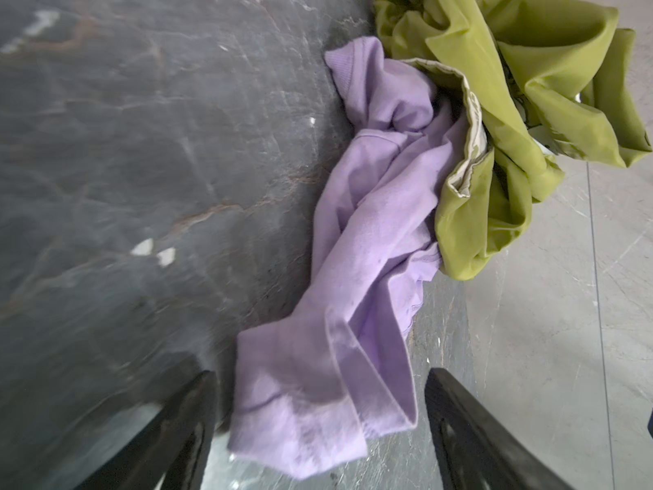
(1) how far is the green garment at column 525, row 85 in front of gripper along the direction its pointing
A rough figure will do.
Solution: Roughly 18 centimeters ahead of the tips.
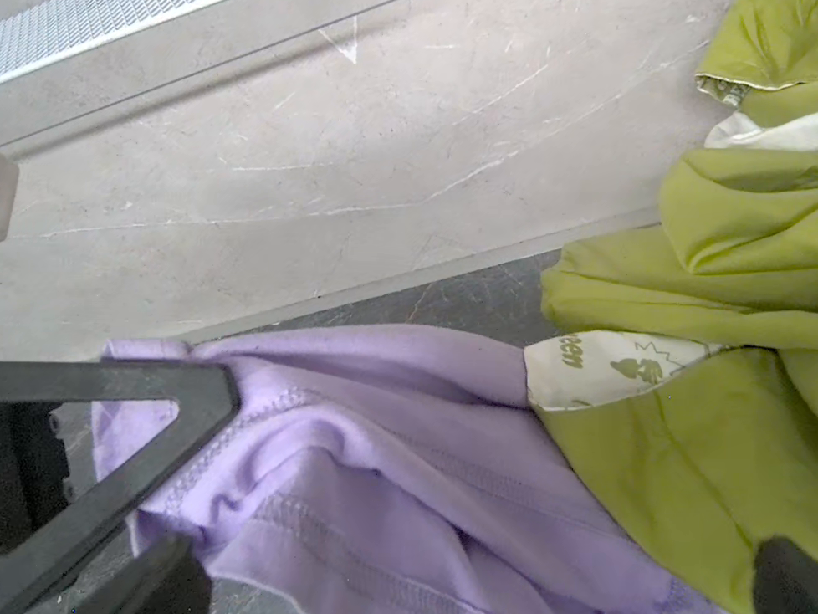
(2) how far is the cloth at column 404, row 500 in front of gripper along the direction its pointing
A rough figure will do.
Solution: Roughly 6 centimeters ahead of the tips.
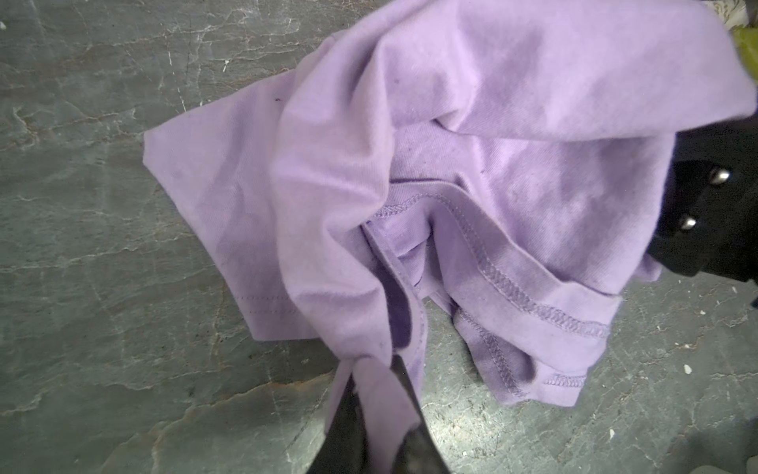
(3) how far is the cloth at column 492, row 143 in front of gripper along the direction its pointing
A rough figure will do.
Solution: Roughly 5 centimeters ahead of the tips.
